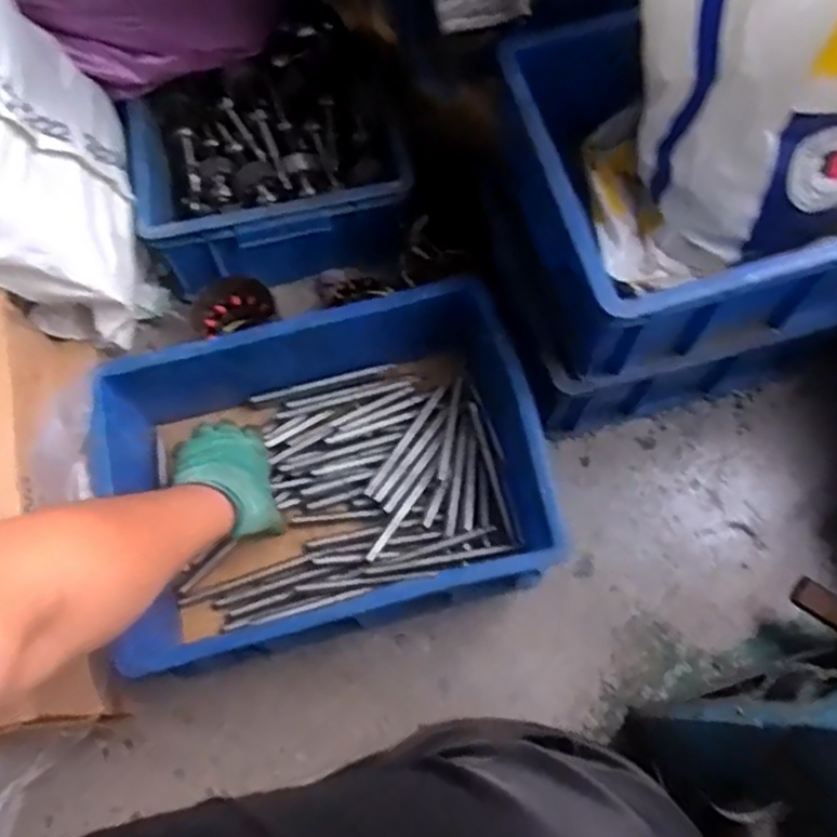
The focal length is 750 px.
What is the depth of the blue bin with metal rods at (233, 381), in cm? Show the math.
Edges: (94, 493), (529, 387)
True size: about 44.4 cm
Size in pixels = sqrt((529 - 94)^2 + (493 - 387)^2) = 448 px
Depth = focal length * true size / size in pixels = 750 * 44.4 / 448 = 74.3 cm
